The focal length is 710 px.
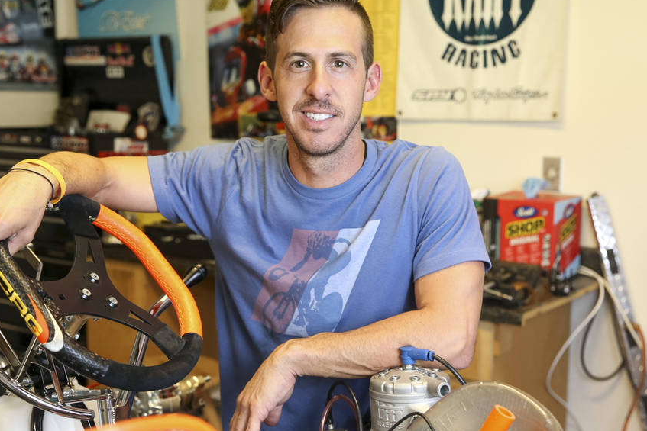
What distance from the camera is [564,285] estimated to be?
6.97ft

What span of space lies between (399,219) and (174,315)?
1333mm

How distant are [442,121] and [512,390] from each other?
6.15 feet

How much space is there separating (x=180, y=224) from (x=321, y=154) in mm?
1403

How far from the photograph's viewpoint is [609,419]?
2.38 meters

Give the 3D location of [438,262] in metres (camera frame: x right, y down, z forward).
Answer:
(0.20, 0.08, 1.23)

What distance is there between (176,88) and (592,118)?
1832 millimetres

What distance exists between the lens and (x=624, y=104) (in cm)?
224

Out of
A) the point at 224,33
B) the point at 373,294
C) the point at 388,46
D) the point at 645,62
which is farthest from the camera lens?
the point at 224,33

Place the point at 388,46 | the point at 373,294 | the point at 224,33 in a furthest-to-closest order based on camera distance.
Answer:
the point at 224,33
the point at 388,46
the point at 373,294

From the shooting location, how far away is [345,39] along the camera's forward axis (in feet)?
4.52

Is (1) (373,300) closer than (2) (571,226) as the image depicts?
Yes

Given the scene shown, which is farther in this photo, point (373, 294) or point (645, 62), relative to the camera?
point (645, 62)

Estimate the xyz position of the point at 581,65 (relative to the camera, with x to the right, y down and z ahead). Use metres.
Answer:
(0.83, -0.48, 2.30)

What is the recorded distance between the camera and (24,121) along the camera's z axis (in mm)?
3443

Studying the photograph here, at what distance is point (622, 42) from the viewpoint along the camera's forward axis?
2.22 meters

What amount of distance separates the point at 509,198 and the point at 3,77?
2.43 meters

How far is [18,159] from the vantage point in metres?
3.11

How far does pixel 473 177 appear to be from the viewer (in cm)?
255

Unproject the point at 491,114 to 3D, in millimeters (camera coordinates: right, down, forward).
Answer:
(577, -349, 2453)

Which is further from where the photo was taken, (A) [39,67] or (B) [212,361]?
(A) [39,67]

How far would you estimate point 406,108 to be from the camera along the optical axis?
263 centimetres

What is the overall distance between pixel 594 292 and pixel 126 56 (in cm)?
225
